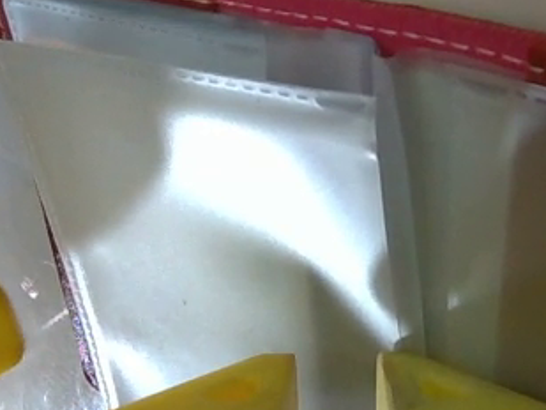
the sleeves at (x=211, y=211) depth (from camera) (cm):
9.9
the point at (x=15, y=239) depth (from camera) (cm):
18.5
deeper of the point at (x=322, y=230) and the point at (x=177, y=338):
point at (x=177, y=338)
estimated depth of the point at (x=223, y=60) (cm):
8.5
